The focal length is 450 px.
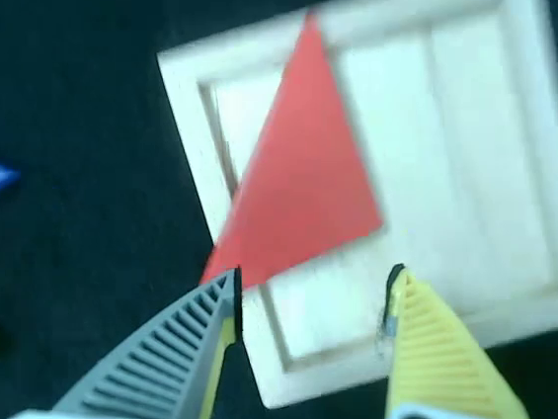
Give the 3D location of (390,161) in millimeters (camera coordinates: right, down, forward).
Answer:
(38, -16, 154)

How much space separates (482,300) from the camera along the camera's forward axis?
160 mm

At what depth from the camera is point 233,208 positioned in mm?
151

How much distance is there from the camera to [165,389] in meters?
0.083

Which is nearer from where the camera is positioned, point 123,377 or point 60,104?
point 123,377

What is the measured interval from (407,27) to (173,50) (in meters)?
0.077

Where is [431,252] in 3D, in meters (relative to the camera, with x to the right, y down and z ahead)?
(0.053, 0.015, 0.157)

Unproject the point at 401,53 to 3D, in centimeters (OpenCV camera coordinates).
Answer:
(4.0, -5.1, 15.0)

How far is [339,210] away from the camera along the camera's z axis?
0.500 ft

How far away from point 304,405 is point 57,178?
0.387 ft

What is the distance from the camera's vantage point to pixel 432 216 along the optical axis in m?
0.157

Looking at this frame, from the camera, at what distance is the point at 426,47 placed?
150 mm

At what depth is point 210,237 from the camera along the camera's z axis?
0.156 metres

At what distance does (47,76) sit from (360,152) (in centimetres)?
10.8

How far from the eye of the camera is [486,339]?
160mm

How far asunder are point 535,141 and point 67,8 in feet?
0.532

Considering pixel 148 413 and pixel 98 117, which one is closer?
pixel 148 413

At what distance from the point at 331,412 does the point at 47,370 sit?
0.336 ft

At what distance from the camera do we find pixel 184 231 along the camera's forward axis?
0.509 feet

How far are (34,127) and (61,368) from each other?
0.085 m
